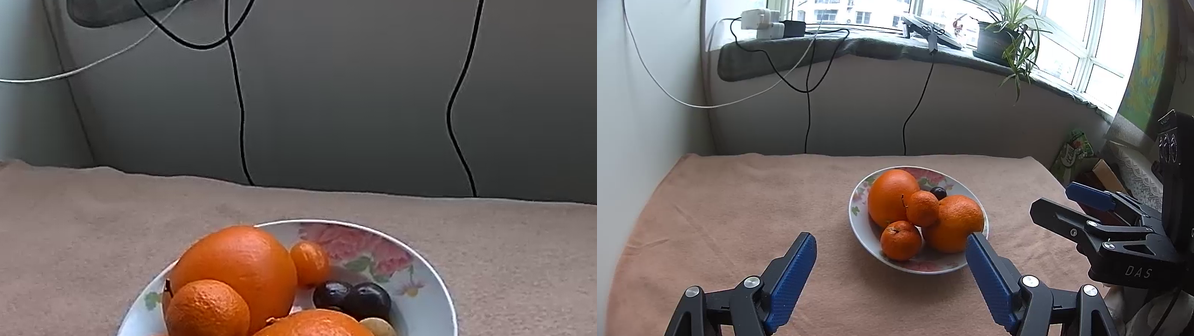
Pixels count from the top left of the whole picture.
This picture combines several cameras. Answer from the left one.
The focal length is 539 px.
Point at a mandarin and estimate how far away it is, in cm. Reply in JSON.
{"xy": [207, 321], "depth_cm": 21.2}
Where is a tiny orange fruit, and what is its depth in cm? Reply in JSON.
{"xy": [309, 265], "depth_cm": 30.1}
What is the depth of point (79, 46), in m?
0.584
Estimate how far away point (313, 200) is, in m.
0.407
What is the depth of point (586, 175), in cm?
47.7
